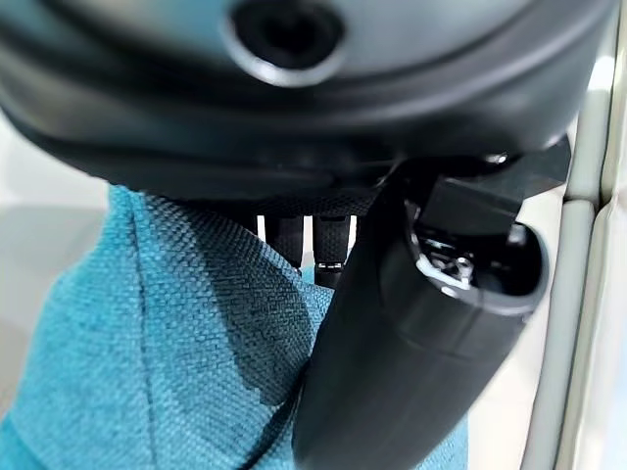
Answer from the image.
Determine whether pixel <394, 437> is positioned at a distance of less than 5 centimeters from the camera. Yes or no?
no
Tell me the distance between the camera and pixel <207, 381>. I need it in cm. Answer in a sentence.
The picture puts pixel <207, 381> at a depth of 7.6 centimeters.
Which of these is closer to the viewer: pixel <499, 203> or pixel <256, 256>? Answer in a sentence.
Pixel <499, 203> and pixel <256, 256> differ in depth, and the closer of them is pixel <499, 203>.
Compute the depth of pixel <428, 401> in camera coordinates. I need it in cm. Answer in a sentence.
Seen from the camera, pixel <428, 401> lies at a depth of 6.7 centimeters.
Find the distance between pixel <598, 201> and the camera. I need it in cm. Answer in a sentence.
Pixel <598, 201> lies at roughly 56.0 centimeters from the camera.
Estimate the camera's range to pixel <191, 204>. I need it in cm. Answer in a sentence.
The range from the camera to pixel <191, 204> is 7.1 centimeters.
